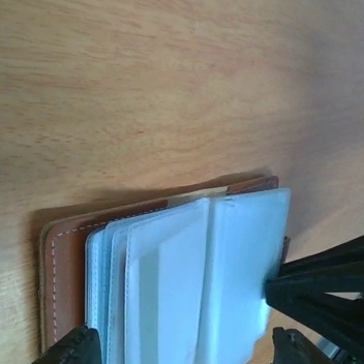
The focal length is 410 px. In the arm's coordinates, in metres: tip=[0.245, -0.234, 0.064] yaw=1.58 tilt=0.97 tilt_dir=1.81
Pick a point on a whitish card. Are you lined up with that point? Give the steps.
Whitish card: at (166, 303)
Spot straight below the gripper: (51, 290)
Gap right in the image ≈ 0.045 m
Gap up in the image ≈ -0.021 m
Image right, in the arm's axes = (cos(yaw), sin(yaw)) = (cos(1.58), sin(1.58)) = (-0.009, 1.000)
Image up, in the arm's axes = (-sin(yaw), cos(yaw)) = (-1.000, -0.009)
Move = gap right × image right + gap up × image up = 0.045 × (-0.009, 1.000) + (-0.021) × (-1.000, -0.009) = (0.021, 0.045) m
New position = tip + move = (0.245, -0.234) + (0.021, 0.045) = (0.266, -0.189) m
Length of the move = √(0.021² + 0.045²) = 0.050 m
Lined up (within 0.02 m)? 0.050 ≥ 0.02, so no
